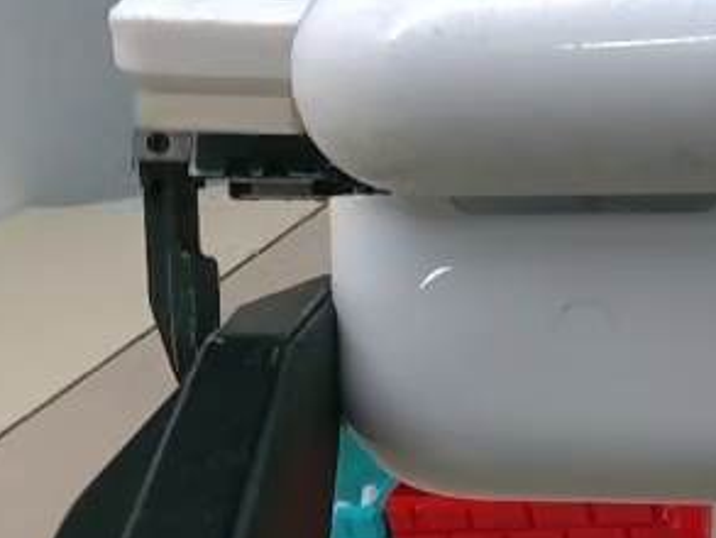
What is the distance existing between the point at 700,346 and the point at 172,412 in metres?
0.045

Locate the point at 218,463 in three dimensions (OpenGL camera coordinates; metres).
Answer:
(-0.009, -0.013, -0.068)

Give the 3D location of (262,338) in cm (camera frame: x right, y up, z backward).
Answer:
(-0.8, -0.6, -8.5)

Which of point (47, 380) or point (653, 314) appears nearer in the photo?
point (653, 314)

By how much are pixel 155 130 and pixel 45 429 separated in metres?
0.198

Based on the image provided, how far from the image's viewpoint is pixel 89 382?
44.2cm

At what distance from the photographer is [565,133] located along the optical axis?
0.247 ft

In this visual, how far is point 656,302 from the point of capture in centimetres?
8.4

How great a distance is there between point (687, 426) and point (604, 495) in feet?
0.035

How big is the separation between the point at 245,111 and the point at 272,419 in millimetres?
178

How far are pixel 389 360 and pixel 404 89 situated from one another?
27 mm

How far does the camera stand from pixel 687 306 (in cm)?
8.3

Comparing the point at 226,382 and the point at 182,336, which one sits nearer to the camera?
the point at 226,382

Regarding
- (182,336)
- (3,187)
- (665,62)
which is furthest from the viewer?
(3,187)

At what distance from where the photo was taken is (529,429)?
88mm

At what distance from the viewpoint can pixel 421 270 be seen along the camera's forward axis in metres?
0.089

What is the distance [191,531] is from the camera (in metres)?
0.064

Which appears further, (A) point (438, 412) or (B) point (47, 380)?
(B) point (47, 380)

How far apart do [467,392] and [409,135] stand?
0.083 ft

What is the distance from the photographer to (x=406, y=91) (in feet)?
0.250

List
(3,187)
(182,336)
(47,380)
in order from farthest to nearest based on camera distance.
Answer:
(3,187) → (47,380) → (182,336)

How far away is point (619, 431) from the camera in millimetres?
86

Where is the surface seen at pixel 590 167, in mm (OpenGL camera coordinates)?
(19, 8, -77)
